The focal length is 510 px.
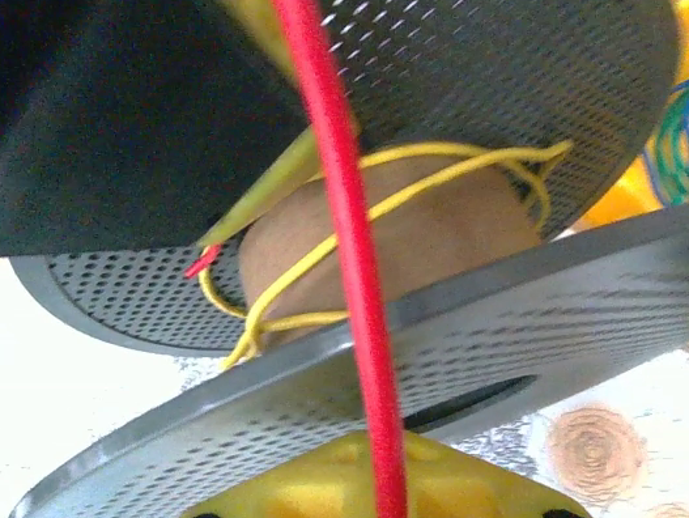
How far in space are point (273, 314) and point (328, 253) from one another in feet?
0.066

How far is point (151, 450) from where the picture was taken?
69 millimetres

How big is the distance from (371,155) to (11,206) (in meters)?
0.076

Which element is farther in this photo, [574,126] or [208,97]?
[574,126]

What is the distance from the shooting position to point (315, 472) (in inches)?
2.92

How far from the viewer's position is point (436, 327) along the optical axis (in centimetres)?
6.3

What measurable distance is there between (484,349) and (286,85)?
4.9 cm

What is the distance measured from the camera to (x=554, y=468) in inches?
8.48

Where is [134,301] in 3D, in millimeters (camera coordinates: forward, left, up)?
(156, 63, -13)

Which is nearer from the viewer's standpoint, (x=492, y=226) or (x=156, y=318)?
(x=492, y=226)

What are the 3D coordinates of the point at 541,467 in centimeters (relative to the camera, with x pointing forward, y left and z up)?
(21.7, -8.6, -9.1)

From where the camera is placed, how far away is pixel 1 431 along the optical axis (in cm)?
31.8

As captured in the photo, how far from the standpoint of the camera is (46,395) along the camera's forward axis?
31.6 cm

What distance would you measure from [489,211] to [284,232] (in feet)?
0.167

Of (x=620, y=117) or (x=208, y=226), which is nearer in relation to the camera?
(x=208, y=226)

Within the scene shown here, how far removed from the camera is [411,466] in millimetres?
75

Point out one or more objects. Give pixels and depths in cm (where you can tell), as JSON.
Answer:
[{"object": "dark grey perforated round spool", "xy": [475, 326], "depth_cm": 6.8}, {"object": "thin red wire", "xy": [348, 209]}]

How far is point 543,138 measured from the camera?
0.477 ft
